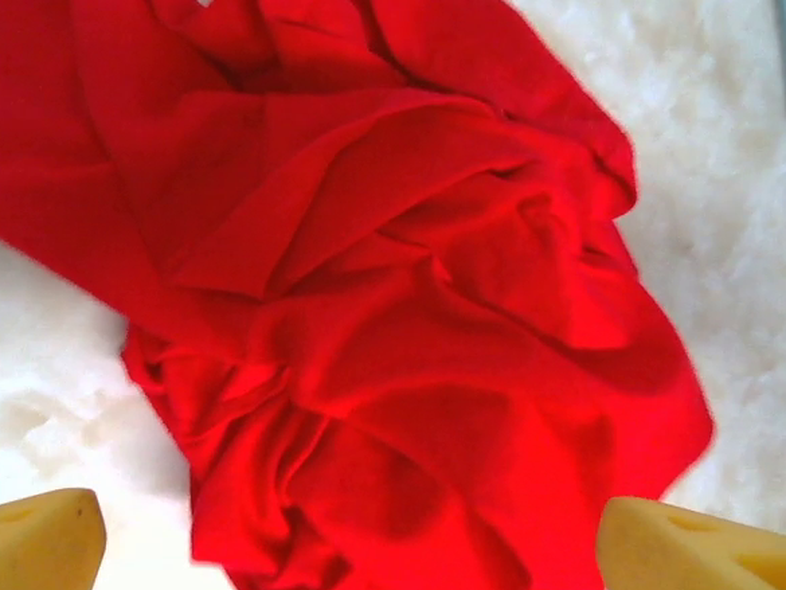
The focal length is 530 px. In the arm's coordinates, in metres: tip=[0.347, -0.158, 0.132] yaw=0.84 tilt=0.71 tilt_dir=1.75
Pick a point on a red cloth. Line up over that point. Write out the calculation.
Red cloth: pixel (343, 208)
Spot straight below the gripper: (228, 456)
Offset right in the image ≈ 0.024 m
Offset up in the image ≈ 0.075 m
Image right, in the arm's axes = (cos(yaw), sin(yaw)) = (cos(0.84), sin(0.84)) = (0.667, 0.745)
Image up, in the arm's axes = (-sin(yaw), cos(yaw)) = (-0.745, 0.667)
Move = offset right × image right + offset up × image up = 0.024 × (0.667, 0.745) + 0.075 × (-0.745, 0.667) = (-0.040, 0.068) m
Target = tip + move = (0.347, -0.158) + (-0.040, 0.068) = (0.307, -0.090) m
Distance to move = √((-0.040)² + 0.068²) = 0.079 m
Lined up before moving (within 0.02 m)? 0.079 ≥ 0.02, so no
